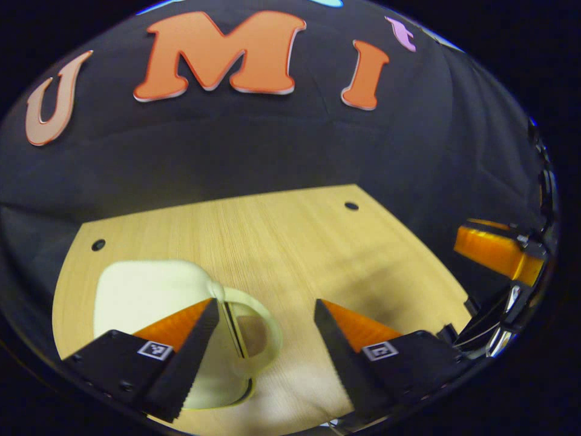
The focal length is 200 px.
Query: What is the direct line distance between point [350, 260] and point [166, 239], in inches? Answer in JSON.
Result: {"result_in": 18.1}
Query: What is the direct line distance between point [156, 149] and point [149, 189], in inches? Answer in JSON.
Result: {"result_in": 6.0}
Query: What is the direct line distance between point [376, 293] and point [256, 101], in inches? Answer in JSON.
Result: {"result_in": 21.8}
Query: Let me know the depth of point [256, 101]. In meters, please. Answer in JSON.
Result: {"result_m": 0.399}
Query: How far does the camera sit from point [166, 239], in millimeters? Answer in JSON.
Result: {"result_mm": 439}
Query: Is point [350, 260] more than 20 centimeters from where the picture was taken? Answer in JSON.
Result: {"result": true}
